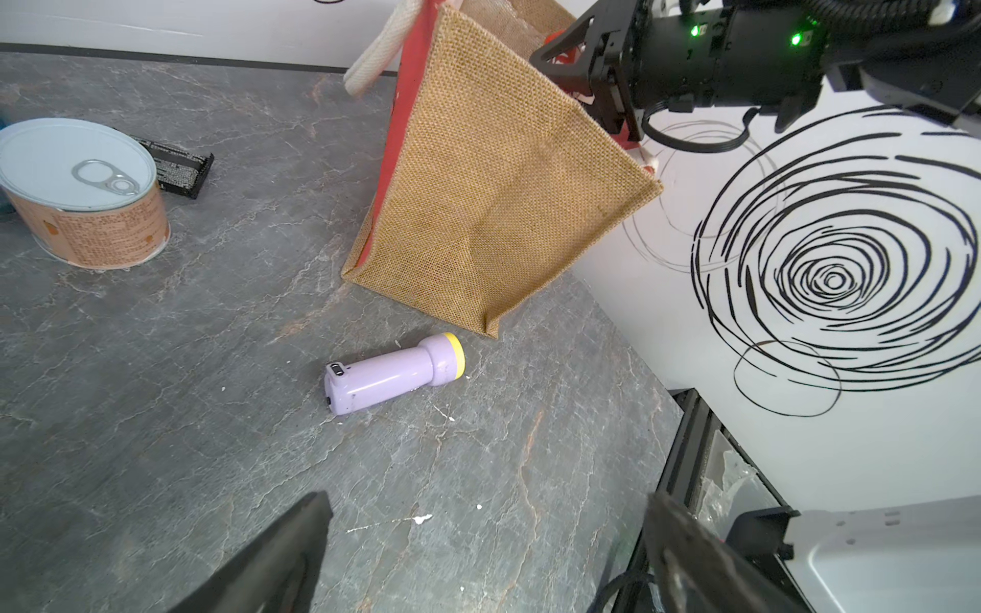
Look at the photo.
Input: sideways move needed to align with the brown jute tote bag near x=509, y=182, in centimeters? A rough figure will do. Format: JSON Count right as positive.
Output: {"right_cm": 2}
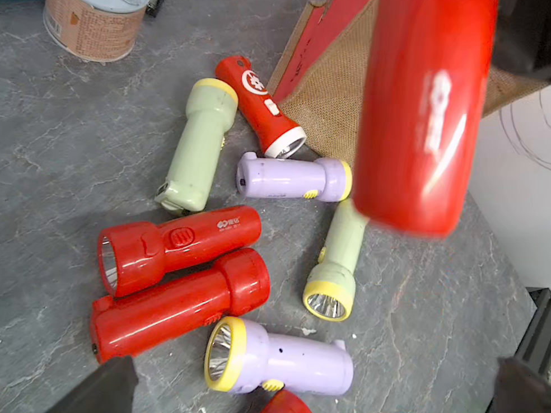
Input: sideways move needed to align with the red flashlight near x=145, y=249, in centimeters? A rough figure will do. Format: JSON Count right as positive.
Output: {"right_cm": -11}
